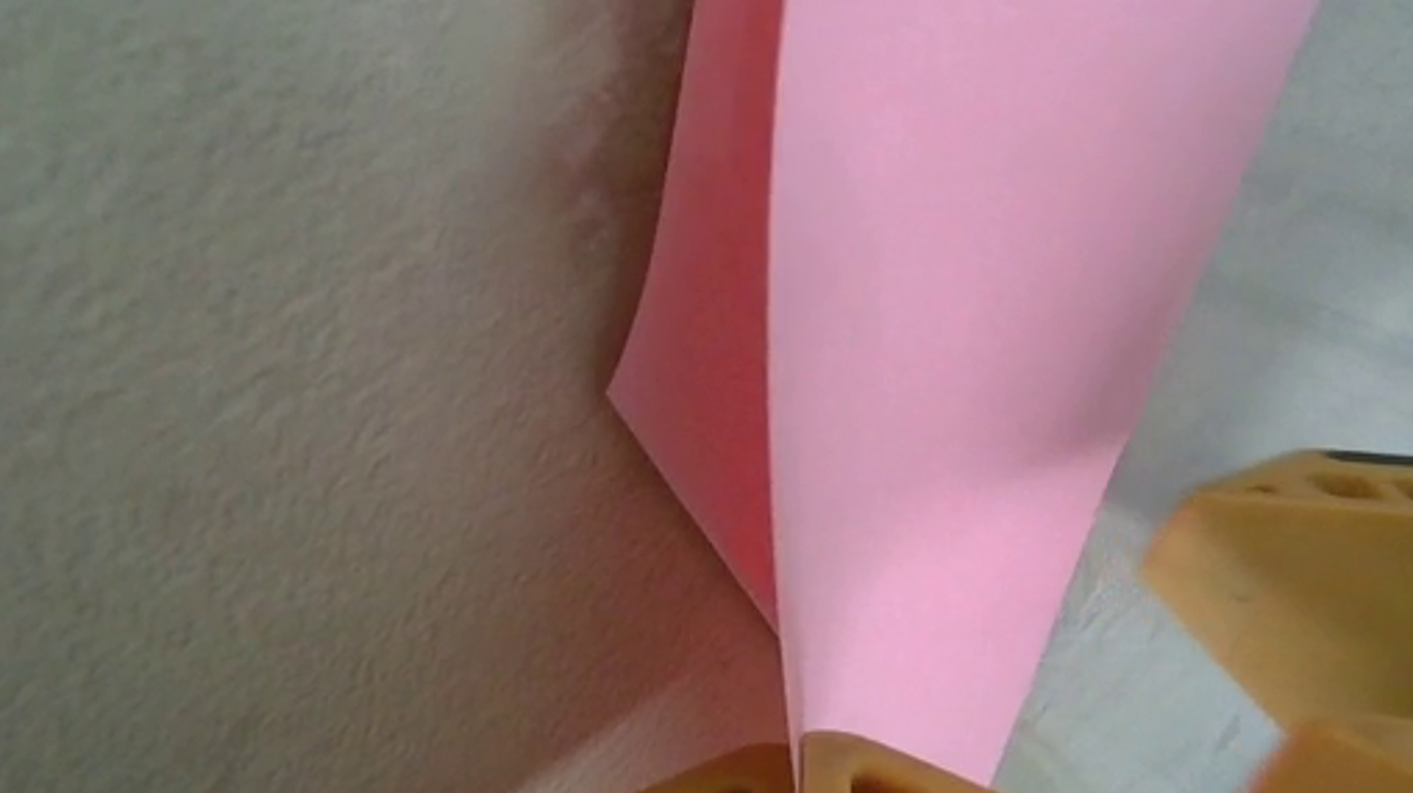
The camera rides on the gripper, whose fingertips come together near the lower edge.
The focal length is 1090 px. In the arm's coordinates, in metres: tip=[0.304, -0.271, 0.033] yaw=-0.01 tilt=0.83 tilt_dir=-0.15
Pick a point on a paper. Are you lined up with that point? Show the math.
Paper: pixel (1019, 201)
Where the gripper would land if it went straight down: (664, 684)
Offset right in the picture ~ 0.050 m
Offset up in the picture ~ 0.035 m
Picture right, in the arm's axes = (cos(yaw), sin(yaw)) = (cos(-0.01), sin(-0.01)) = (1.000, -0.010)
Picture up, in the arm's axes = (-sin(yaw), cos(yaw)) = (0.010, 1.000)
Move = offset right * picture right + offset up * picture up = 0.050 * (1.000, -0.010) + 0.035 * (0.010, 1.000) = (0.050, 0.035) m
Goal = tip + move = (0.304, -0.271) + (0.050, 0.035) = (0.354, -0.236) m
Length of the move = sqrt(0.050**2 + 0.035**2) = 0.061 m
Lined up (within 0.02 m)? 0.061 >= 0.02, so no
